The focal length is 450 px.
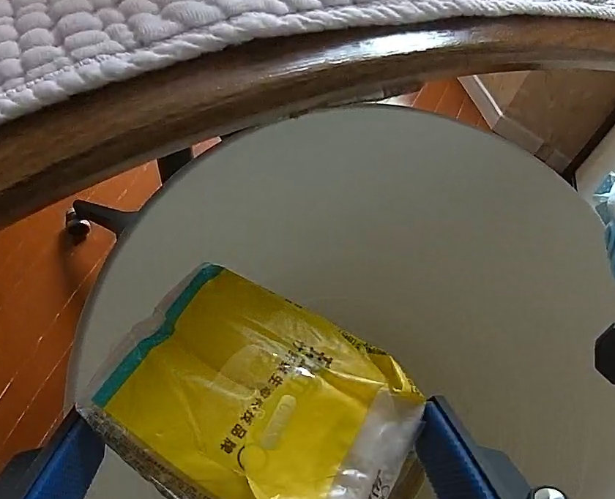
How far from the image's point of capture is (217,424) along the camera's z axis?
0.091 metres

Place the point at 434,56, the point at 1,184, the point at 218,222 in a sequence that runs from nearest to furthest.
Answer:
1. the point at 1,184
2. the point at 434,56
3. the point at 218,222

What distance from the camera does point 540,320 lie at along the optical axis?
0.738 ft

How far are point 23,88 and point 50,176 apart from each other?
0.081ft

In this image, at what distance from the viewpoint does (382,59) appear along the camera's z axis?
0.109 meters

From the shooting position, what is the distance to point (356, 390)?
0.329 feet

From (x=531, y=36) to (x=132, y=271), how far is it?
0.549 ft

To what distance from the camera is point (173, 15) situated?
98mm

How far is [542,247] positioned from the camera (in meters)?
0.215

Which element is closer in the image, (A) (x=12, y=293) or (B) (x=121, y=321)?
(B) (x=121, y=321)

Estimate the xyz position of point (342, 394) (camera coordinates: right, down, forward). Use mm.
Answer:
(8, 33, 99)

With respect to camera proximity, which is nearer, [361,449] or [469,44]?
[361,449]

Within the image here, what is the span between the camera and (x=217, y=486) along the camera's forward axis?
8.3 cm

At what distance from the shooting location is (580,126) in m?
1.117

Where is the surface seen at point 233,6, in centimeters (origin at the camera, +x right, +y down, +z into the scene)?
(-1.7, -6.1, 10.1)

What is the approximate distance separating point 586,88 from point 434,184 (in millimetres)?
1171

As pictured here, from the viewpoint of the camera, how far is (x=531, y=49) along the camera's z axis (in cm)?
12.9

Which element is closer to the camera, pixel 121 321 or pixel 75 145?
pixel 75 145

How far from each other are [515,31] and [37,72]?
0.141 meters

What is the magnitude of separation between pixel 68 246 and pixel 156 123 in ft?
3.226

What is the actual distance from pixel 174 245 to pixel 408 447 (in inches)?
4.46

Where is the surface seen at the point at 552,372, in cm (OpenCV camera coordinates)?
(14.2, 6.6, 22.4)

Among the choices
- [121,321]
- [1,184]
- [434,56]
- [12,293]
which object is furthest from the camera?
[12,293]
